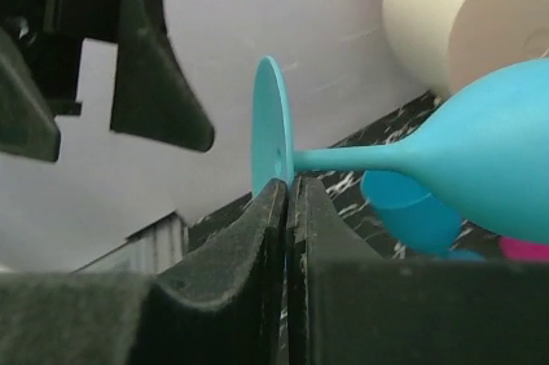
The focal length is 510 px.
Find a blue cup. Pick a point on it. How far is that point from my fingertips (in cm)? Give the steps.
Where the fingertips would meet: pixel (290, 186), depth ≈ 14.9 cm
Blue cup: pixel (413, 215), depth ≈ 44.2 cm
Forward = object depth − fingertip depth = 44.2 − 14.9 = 29.3 cm
Right of the fingertips ≈ 9.1 cm
Down from the fingertips ≈ 5.8 cm
Straight-line distance = √(forward² + right² + down²) = √(29.3² + 9.1² + 5.8²) = 31.2 cm
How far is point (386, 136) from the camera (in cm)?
78.1
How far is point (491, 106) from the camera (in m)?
0.186
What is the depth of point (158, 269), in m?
0.762
